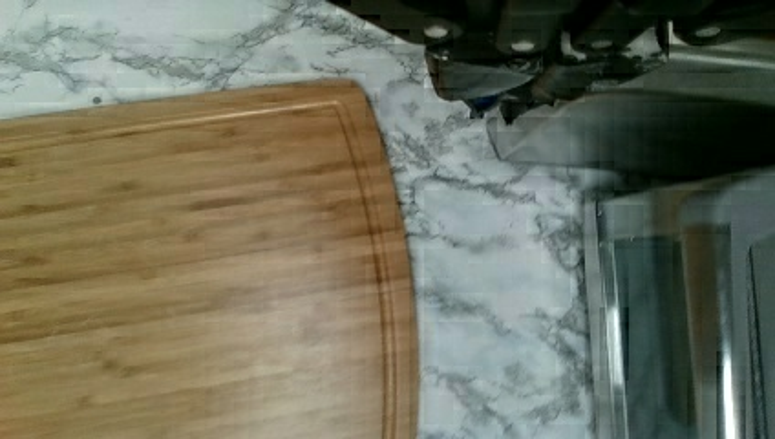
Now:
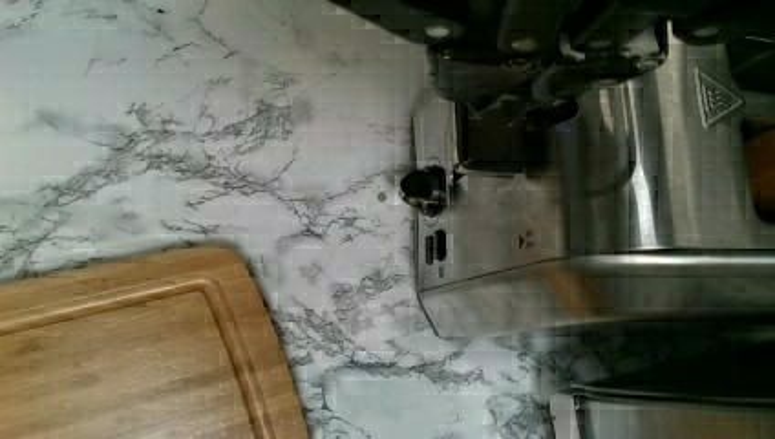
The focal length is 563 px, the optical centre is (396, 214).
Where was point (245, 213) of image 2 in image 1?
[367, 61]
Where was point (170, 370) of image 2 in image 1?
[313, 158]
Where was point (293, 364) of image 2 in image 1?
[393, 171]
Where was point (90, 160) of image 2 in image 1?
[265, 17]
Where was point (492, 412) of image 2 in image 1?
[539, 225]
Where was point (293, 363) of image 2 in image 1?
[393, 170]
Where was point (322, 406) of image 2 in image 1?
[411, 202]
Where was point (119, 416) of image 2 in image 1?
[280, 182]
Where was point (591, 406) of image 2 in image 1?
[606, 207]
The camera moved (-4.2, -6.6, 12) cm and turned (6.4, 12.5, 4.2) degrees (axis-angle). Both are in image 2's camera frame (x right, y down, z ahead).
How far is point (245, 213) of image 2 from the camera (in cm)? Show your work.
Same point in image 1: (367, 61)
Lens distortion: small
With the camera's turn undone = (367, 61) rotated by (-6.4, -12.5, -4.2) degrees = (233, 130)
Parallax in y = 130 - 213 = -83 px
Pixels from centre = 130 - 214 = -84 px
Depth = (focal length * move down - pixels from centre * move ahead) / parallax = (563 * (-6.6) - (-84) * 12) / (-83) = (-3715.8 - (-1008)) / (-83) = -2707.8 / (-83) = 32.6 cm
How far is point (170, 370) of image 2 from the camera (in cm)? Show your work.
Same point in image 1: (313, 158)
Lens distortion: small
With the camera's turn undone = (313, 158) rotated by (-6.4, -12.5, -4.2) degrees = (180, 231)
Parallax in y = 231 - 370 = -139 px
Pixels from centre = 231 - 214 = 17 px
Depth = (focal length * move down - pixels from centre * move ahead) / parallax = (563 * (-6.6) - 17 * 12) / (-139) = (-3715.8 - 204) / (-139) = -3919.8 / (-139) = 28.2 cm
